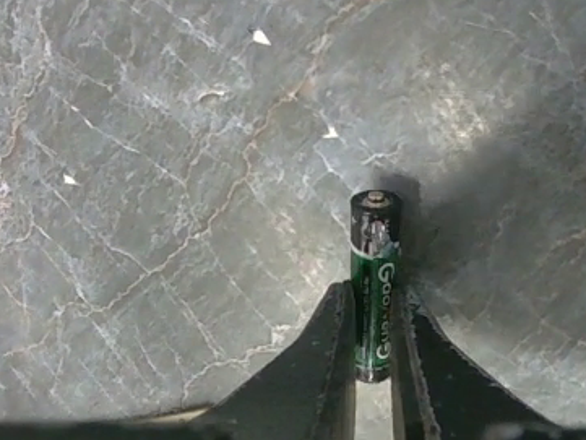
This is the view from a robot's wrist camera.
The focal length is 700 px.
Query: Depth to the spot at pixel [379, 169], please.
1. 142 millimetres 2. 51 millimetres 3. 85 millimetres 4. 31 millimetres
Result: 1. 142 millimetres
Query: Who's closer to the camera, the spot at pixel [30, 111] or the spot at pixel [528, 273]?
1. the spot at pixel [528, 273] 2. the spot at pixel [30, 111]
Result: 1. the spot at pixel [528, 273]
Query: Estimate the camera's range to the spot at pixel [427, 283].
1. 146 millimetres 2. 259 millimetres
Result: 1. 146 millimetres
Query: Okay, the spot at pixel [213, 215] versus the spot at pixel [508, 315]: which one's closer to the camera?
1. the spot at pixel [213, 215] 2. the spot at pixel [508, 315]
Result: 2. the spot at pixel [508, 315]
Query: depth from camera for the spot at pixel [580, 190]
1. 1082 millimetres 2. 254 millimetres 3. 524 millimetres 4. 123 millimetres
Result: 4. 123 millimetres
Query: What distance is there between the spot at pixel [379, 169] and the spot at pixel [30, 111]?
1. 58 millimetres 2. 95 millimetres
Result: 2. 95 millimetres
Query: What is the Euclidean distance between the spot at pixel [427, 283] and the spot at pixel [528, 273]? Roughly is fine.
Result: 22 millimetres
